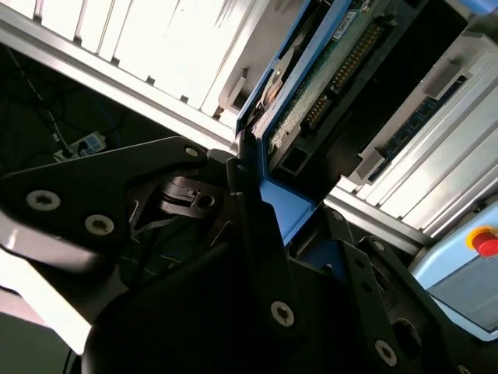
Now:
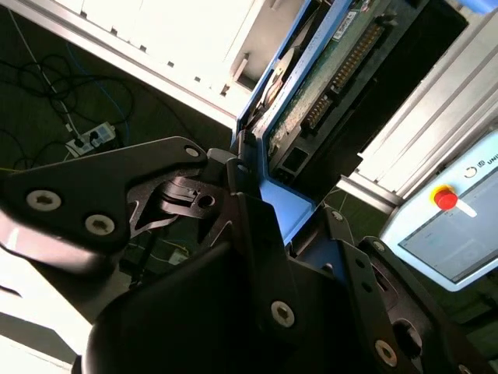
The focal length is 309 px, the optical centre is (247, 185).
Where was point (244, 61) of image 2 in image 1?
[242, 79]
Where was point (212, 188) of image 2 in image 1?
moved
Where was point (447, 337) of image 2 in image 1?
on the gripper
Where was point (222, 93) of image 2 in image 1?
[215, 116]
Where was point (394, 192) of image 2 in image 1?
[420, 229]
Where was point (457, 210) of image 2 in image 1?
out of view
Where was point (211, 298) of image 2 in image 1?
on the gripper
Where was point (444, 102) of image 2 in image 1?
[488, 127]
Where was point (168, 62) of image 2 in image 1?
[147, 78]
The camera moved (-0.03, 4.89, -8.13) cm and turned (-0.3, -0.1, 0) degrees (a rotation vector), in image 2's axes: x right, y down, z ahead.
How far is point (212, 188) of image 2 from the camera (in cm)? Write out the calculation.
In image 1: it moved, so can't triangulate
Depth by eye ≈ 11.0 cm
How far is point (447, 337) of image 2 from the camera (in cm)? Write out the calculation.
In image 1: it moves with the camera, so can't triangulate
Depth by eye ≈ 8.8 cm
